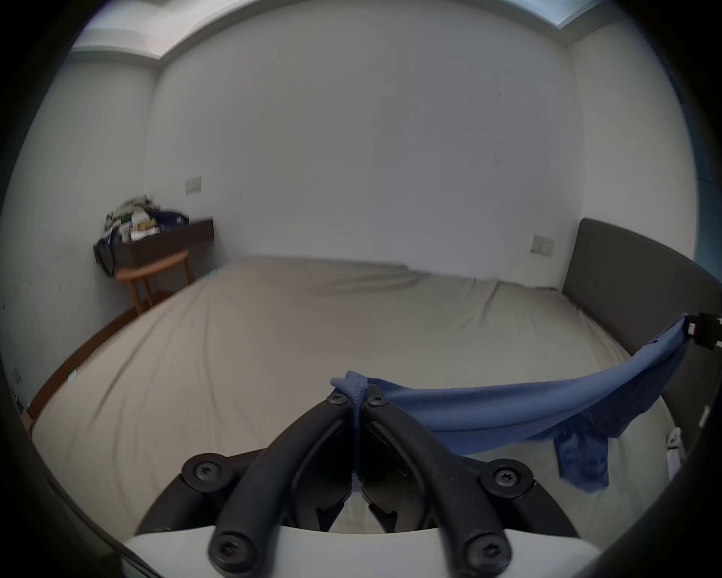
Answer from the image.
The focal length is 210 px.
Is it more than 30 cm from the camera to the surface at (352, 324)? Yes or no? yes
What's the as-the-crow-flies distance from the surface at (352, 324) to the surface at (388, 317)? No need to be exact. Looks like 12 cm.
Between the surface at (312, 398) and the surface at (388, 317), which is at greater depth? The surface at (388, 317), by depth.
As seen in the photo, which lies farther from the camera: the surface at (251, 334) or the surface at (542, 265)? The surface at (542, 265), I'd say.
Need depth of the surface at (295, 236) from the camera. No need to be exact. It's 111 cm away.
How much distance separates the camera from the surface at (346, 206)? No need to be exact. I'd estimate 101 cm.
